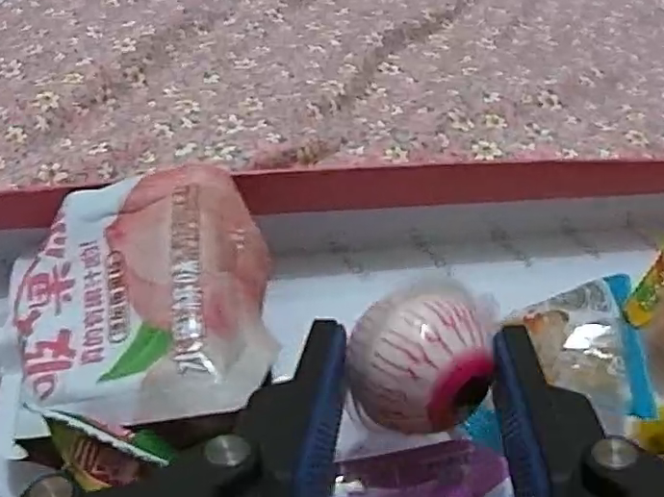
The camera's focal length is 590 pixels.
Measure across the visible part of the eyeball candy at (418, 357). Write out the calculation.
Actual span ≈ 2.9 cm
Edges: (408, 287), (429, 433)
Apparent span = √((429 - 408)² + (433 - 287)²) = 148 px
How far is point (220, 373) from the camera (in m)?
0.11
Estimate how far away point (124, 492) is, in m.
0.07
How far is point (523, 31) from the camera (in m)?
0.35
